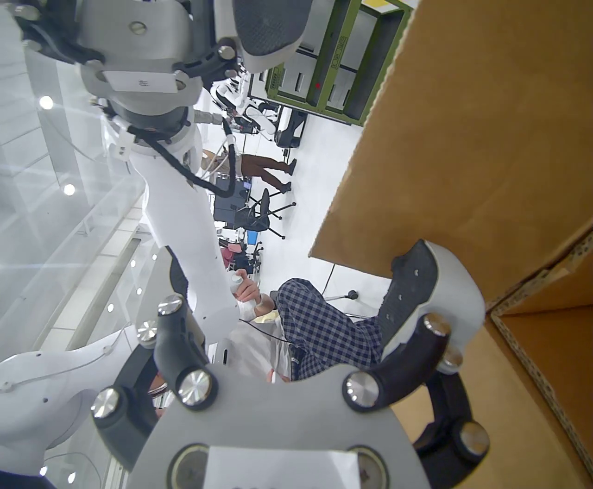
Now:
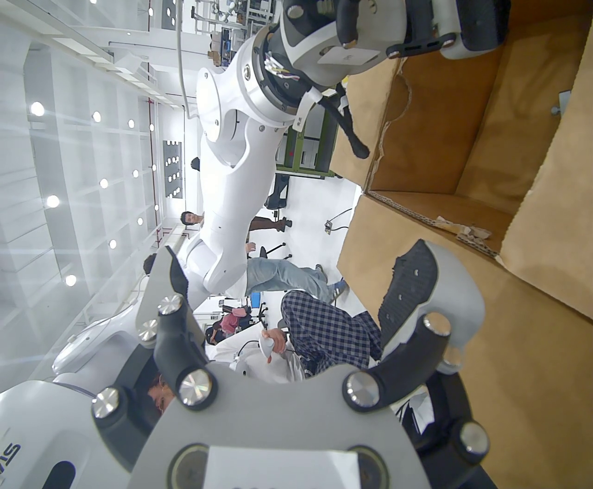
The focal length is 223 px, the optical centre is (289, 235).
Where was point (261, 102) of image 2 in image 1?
out of view
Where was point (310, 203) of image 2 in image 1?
[330, 150]
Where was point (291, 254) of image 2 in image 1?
[295, 203]
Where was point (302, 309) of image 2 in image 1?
[300, 308]
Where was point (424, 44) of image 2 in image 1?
moved
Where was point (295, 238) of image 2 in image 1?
[303, 186]
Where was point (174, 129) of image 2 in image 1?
hidden
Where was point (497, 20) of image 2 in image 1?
moved
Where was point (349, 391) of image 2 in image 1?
on the gripper
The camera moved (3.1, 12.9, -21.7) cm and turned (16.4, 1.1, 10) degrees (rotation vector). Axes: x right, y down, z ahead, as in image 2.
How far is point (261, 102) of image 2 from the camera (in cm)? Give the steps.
Same point in image 1: out of view, so can't triangulate
Depth by eye ≈ 18.9 cm
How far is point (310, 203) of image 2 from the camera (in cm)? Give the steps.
Same point in image 1: (330, 150)
Lens distortion: small
With the camera's turn undone = (330, 150) rotated by (-16.4, -1.1, -10) degrees = (314, 212)
Parallax in y = 212 - 203 = 9 px, too small to triangulate
Depth by eye ≈ 260.8 cm
